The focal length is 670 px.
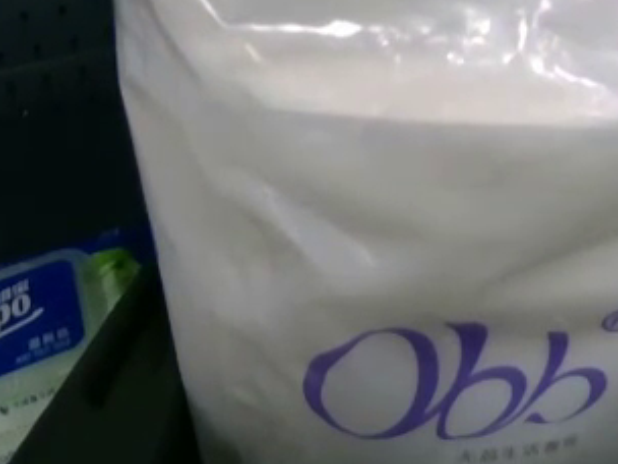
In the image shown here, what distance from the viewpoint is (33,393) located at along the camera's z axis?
0.313 meters

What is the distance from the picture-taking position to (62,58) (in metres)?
0.500

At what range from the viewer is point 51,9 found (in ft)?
1.563

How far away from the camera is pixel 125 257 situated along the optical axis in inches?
14.15

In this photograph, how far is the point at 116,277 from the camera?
34.7cm

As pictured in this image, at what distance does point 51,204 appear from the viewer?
0.478m

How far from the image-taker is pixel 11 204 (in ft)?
1.562

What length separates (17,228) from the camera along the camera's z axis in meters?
0.466
